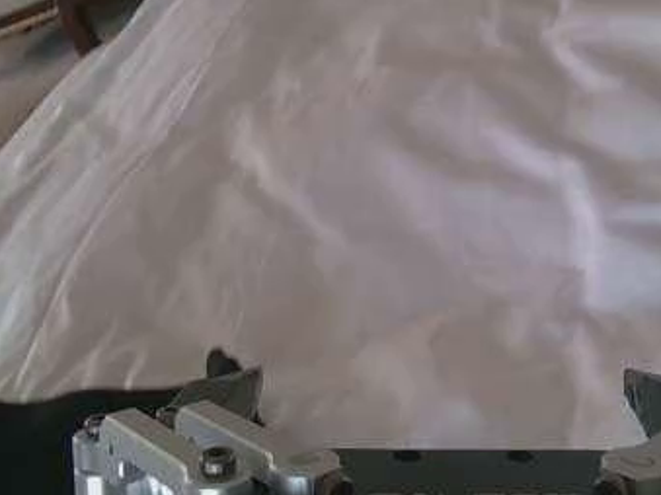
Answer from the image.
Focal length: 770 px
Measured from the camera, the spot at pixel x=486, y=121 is 51.8 cm away.
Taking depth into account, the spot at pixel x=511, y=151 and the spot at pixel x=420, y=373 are 17.1 cm apart.
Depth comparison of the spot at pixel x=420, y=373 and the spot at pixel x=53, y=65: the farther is the spot at pixel x=53, y=65.
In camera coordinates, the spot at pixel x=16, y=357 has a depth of 58.1 cm.
